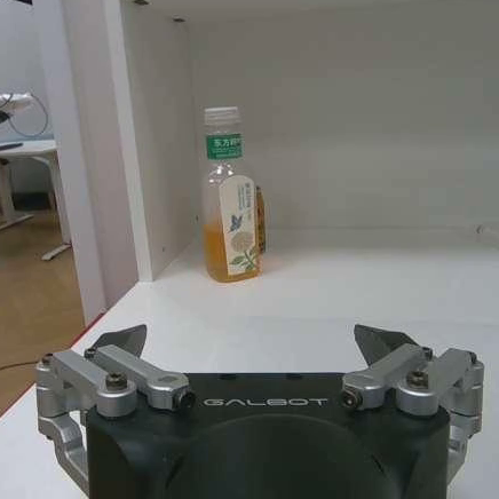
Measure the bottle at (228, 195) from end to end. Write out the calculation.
Physical size ≈ 20.1 cm
Opposite edges: (224, 108), (233, 281)
Size in pixels = √((233 − 224)² + (281 − 108)²) = 173 px
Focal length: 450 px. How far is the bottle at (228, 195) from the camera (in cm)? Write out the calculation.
Depth = focal length × physical size ÷ size in pixels = 450 × 20.1 ÷ 173 = 52.3 cm
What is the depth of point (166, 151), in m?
0.607
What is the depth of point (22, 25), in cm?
490.4
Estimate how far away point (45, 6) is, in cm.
73.2
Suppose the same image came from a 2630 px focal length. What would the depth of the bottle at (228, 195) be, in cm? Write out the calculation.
Depth = focal length × physical size ÷ size in pixels = 2630 × 20.1 ÷ 173 = 305.6 cm
